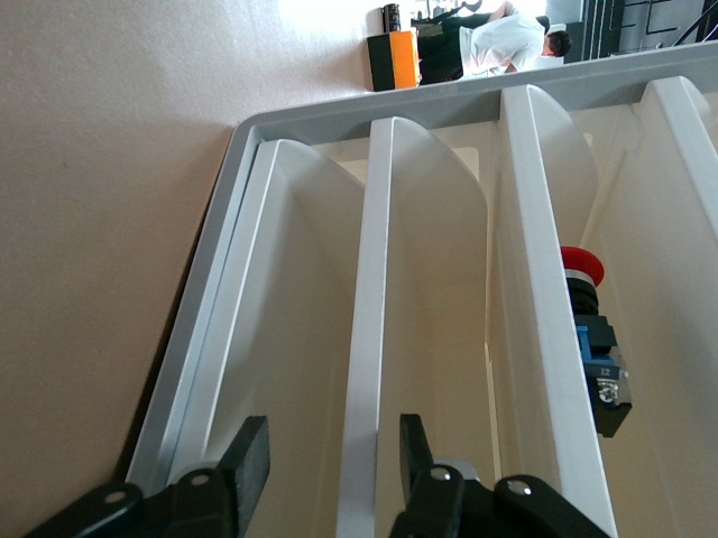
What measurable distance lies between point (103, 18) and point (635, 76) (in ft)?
0.750

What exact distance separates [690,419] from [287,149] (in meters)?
0.219

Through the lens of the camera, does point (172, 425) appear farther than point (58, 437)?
Yes

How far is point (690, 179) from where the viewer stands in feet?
0.562

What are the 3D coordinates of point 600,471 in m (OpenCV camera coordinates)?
(0.066, 0.054, 0.119)

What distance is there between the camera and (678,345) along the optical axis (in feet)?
0.588

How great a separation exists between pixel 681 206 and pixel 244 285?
7.29 inches

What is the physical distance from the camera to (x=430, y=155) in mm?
228

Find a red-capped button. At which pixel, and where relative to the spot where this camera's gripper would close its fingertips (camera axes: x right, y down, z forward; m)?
[586, 267], offset (0.110, -0.065, 0.028)

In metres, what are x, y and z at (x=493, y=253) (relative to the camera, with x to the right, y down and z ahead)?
(0.077, -0.012, 0.256)

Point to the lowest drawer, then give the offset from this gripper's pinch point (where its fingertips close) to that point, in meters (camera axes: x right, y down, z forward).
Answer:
(304, 337), offset (-0.021, -0.028, 0.071)

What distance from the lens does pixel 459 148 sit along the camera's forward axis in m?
0.237

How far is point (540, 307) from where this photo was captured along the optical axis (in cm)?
14.8

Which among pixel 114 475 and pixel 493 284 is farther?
pixel 493 284

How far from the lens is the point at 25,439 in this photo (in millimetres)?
119

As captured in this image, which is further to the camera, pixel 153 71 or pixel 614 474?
pixel 614 474

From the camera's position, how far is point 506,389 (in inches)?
8.20

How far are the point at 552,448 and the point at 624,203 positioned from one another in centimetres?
15.6

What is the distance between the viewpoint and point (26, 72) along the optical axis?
12.3 cm
